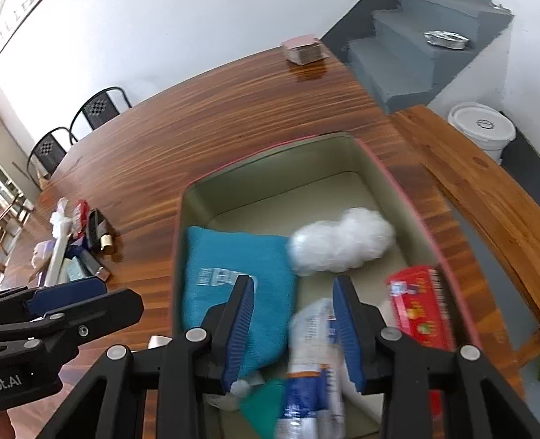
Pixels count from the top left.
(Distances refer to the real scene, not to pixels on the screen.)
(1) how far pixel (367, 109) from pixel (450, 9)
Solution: Roughly 1130 millimetres
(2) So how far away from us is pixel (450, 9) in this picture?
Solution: Roughly 767 millimetres
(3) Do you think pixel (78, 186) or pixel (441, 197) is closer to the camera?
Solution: Pixel (441, 197)
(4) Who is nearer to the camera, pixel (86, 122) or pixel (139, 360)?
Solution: Pixel (139, 360)
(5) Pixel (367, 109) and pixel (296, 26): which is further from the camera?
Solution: Pixel (296, 26)
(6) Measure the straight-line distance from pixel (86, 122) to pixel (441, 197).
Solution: Roughly 2555 millimetres
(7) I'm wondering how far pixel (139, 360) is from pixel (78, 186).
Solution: Roughly 650 millimetres
